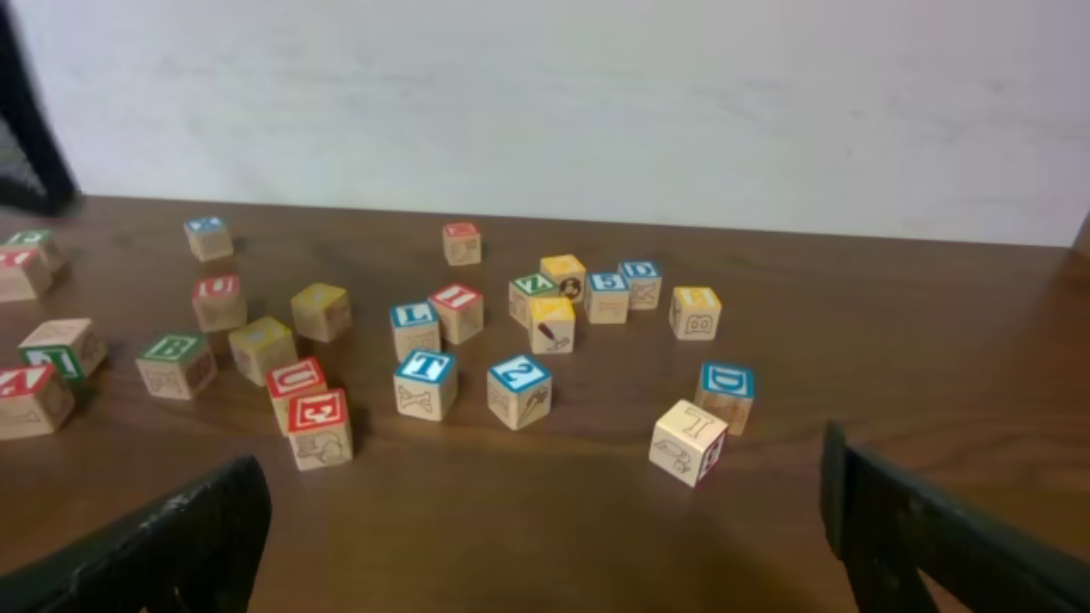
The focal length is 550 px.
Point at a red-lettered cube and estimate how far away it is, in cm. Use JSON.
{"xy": [293, 382], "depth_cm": 32.3}
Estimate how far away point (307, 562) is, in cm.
26.0
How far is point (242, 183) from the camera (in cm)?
61.7
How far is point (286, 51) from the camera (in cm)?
54.5
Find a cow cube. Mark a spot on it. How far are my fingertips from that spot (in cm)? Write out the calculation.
Where the fingertips would meet: at (538, 507), depth ≈ 9.5 cm
Cow cube: at (426, 377), depth ≈ 33.0 cm
Ahead = object depth - fingertip depth = 33.0 - 9.5 = 23.5 cm
Right of the fingertips ≈ -6.7 cm
Down from the fingertips ≈ 0.9 cm
Straight-line distance = sqrt(ahead^2 + right^2 + down^2) = sqrt(23.5^2 + (-6.7)^2 + 0.9^2) = 24.5 cm
